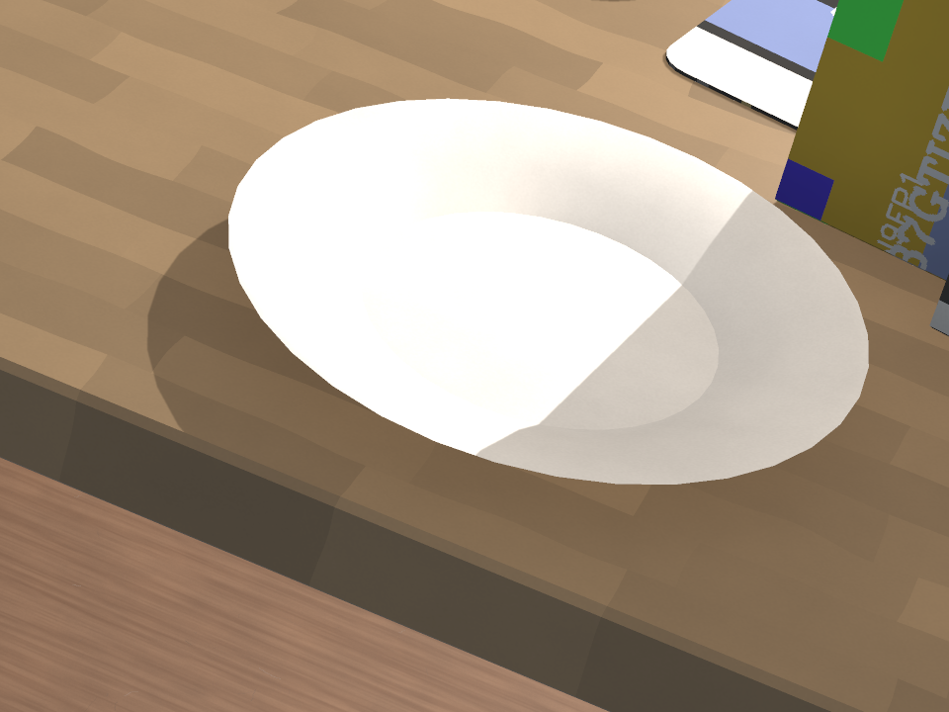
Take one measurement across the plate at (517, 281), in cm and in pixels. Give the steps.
Physical size ≈ 16.5 cm
Edge pixels: (238, 188), (859, 395)
Apparent size = √((859 − 238)² + (395 − 188)²) = 655 px
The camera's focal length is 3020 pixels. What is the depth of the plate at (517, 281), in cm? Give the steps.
Distance = focal length × physical size ÷ apparent size = 3020 × 16.5 ÷ 655 = 76.1 cm
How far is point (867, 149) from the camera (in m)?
0.83
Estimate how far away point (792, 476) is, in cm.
74.4
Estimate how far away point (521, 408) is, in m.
0.74
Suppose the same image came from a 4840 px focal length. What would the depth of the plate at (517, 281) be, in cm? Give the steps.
Distance = focal length × physical size ÷ apparent size = 4840 × 16.5 ÷ 655 = 121.9 cm
